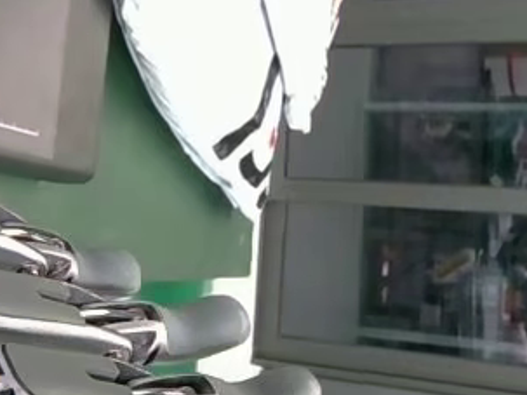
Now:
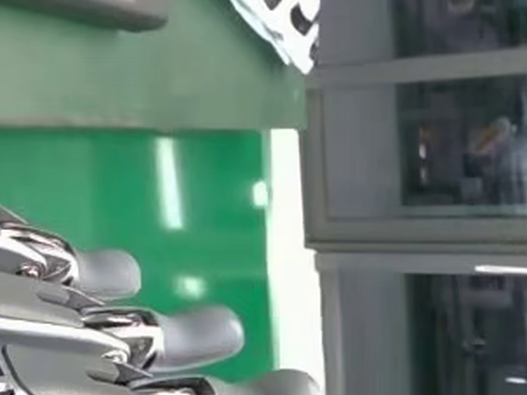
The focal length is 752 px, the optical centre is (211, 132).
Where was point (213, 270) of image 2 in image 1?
out of view
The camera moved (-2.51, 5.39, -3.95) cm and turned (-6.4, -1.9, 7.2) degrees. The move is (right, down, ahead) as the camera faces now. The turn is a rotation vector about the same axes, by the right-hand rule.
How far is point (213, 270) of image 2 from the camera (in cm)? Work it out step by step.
In image 1: out of view, so can't triangulate
Depth ≈ 61.7 cm
